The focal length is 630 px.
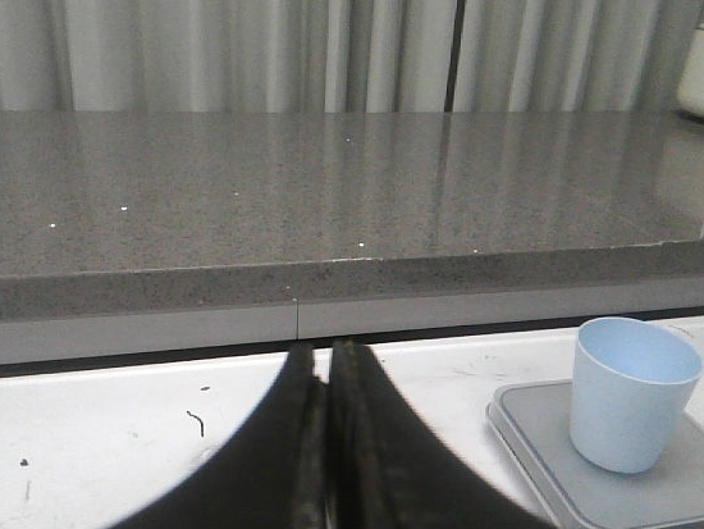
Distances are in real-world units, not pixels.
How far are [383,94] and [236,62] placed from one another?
0.277 metres

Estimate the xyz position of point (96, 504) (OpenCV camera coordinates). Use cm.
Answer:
(-17.3, 16.2, 42.9)

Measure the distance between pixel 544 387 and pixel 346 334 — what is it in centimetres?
19.5

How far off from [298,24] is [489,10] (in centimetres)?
35.1

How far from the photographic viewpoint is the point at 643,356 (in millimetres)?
439

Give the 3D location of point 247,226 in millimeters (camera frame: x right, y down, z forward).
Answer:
(-107, -39, 637)

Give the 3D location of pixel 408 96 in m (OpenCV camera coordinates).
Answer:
(0.109, -0.322, 1.199)

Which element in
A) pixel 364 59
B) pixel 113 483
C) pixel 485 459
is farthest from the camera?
pixel 364 59

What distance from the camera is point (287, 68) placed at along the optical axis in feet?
3.647

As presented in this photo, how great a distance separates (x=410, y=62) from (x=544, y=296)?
2.188 ft

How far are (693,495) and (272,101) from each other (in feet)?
2.990

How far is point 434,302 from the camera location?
626 millimetres

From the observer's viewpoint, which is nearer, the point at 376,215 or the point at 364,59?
the point at 376,215

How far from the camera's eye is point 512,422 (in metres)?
0.474

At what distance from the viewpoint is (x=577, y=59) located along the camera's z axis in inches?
48.03

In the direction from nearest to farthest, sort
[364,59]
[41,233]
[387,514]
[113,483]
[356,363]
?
1. [387,514]
2. [356,363]
3. [113,483]
4. [41,233]
5. [364,59]

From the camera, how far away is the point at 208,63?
1.076m

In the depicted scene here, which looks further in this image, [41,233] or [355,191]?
[355,191]

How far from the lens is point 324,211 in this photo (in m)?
0.686

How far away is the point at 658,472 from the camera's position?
0.436 m

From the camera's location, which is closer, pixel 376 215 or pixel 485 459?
pixel 485 459

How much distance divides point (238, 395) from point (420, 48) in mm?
825

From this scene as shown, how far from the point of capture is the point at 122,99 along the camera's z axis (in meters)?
1.083
